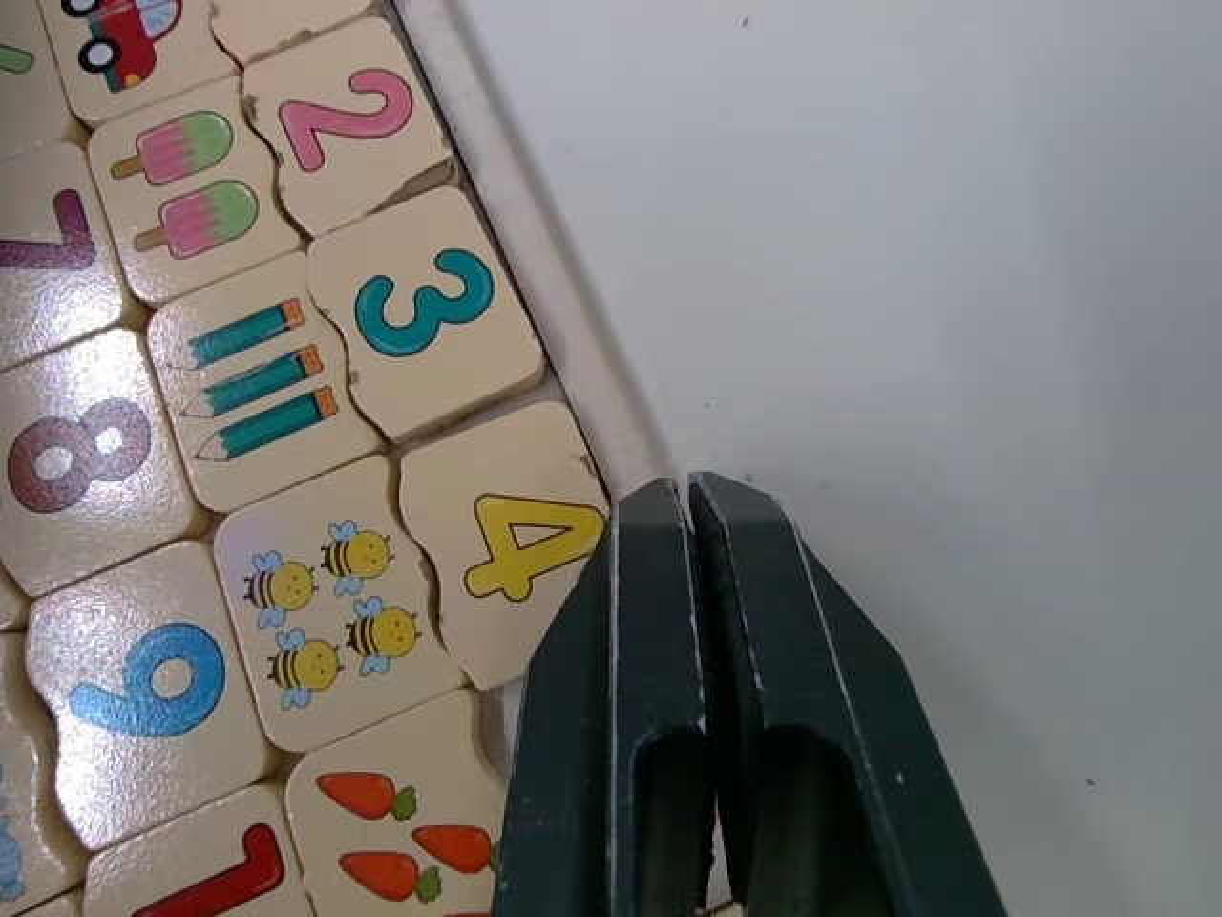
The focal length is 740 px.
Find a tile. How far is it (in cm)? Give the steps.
Location: (134, 667)
Opposite edges: (101, 575), (178, 815)
Size in pixels = √((178 - 101)² + (815 - 575)²) = 252 px
Physical size ≈ 3.5 cm
Distance = focal length · physical size / size in pixels = 740 · 3.5 / 252 = 10.3 cm
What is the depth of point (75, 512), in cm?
10.7
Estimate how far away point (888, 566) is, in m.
0.105
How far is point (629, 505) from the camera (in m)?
0.092
